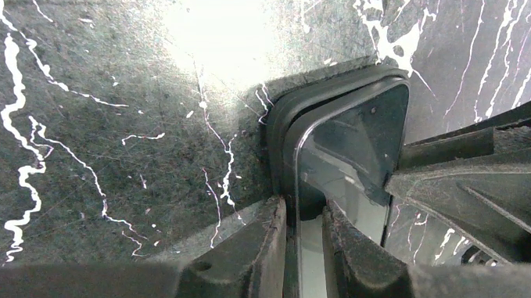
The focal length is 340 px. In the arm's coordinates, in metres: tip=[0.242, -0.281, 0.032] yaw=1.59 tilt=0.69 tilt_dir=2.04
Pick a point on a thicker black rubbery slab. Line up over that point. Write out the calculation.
Thicker black rubbery slab: at (277, 129)
Spot straight below the gripper: (303, 203)
Gap right in the image ≈ -0.006 m
Gap up in the image ≈ 0.035 m
Image right, in the arm's axes = (cos(yaw), sin(yaw)) = (cos(1.59), sin(1.59)) = (-0.019, 1.000)
Image up, in the arm's axes = (-sin(yaw), cos(yaw)) = (-1.000, -0.019)
Move = gap right × image right + gap up × image up = -0.006 × (-0.019, 1.000) + 0.035 × (-1.000, -0.019) = (-0.035, -0.007) m
Target = tip + move = (0.242, -0.281) + (-0.035, -0.007) = (0.207, -0.288) m
Distance to move = √((-0.035)² + (-0.007)²) = 0.036 m
Lined up to begin with (within 0.02 m)? 0.036 ≥ 0.02, so no
